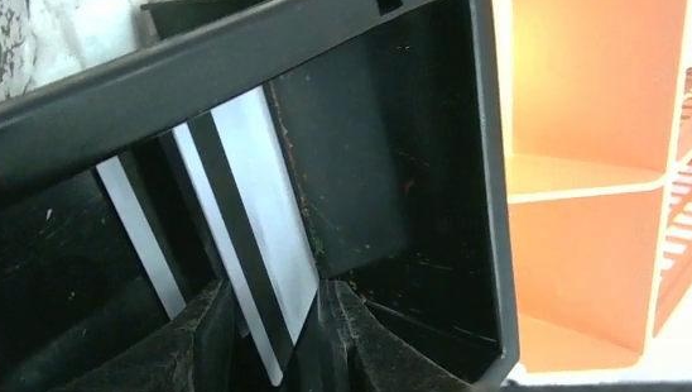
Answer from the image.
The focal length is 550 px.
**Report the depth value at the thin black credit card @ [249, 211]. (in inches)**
Its depth is about 6.6 inches.

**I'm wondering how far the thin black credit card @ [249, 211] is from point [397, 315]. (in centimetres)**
Straight line: 5.9 centimetres.

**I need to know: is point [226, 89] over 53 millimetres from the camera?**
Yes

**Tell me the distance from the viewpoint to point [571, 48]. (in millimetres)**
It's 216 millimetres away.

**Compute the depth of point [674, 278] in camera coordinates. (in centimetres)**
Around 28.7 centimetres.

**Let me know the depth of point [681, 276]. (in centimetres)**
I'd estimate 28.8 centimetres.

